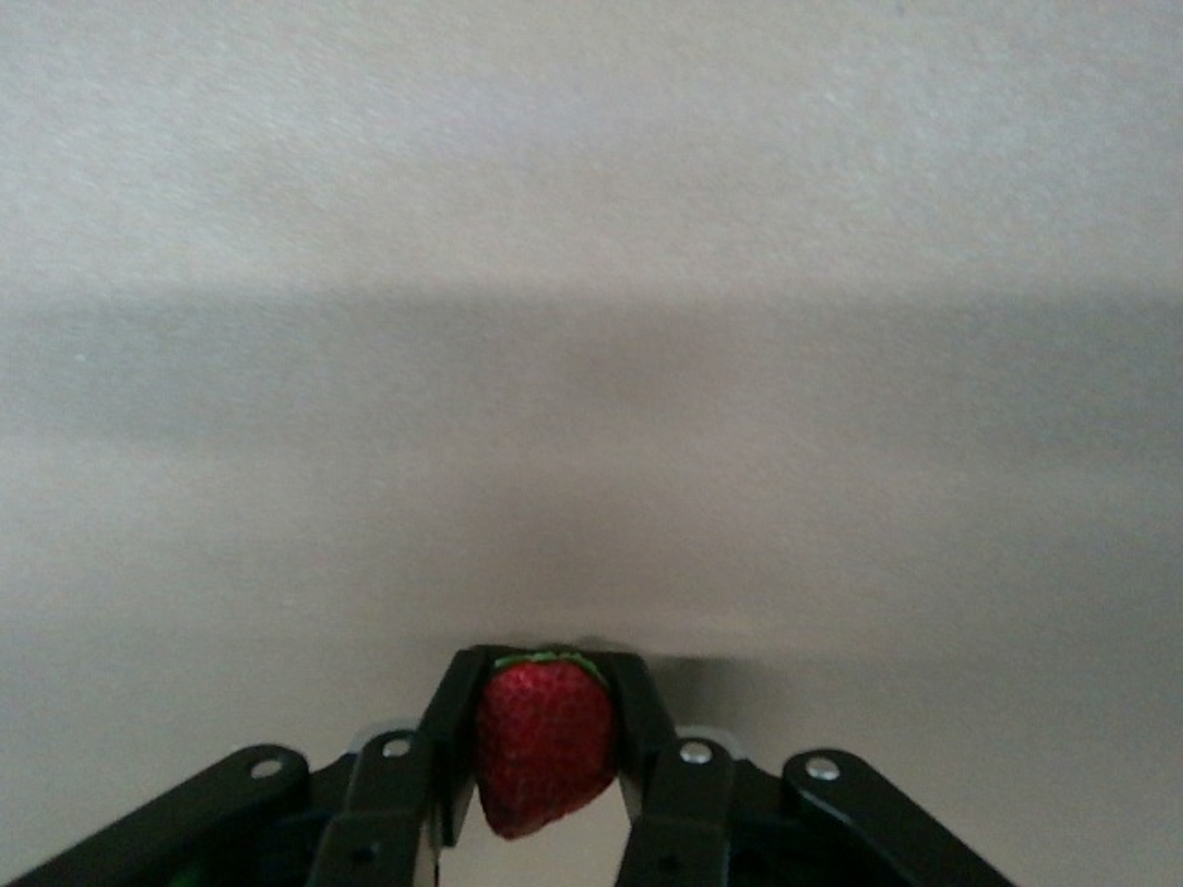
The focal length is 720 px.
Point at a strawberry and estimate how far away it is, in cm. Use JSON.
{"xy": [544, 710], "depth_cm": 13.4}
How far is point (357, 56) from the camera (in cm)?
12.6
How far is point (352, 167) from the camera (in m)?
0.13
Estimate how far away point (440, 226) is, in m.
0.13
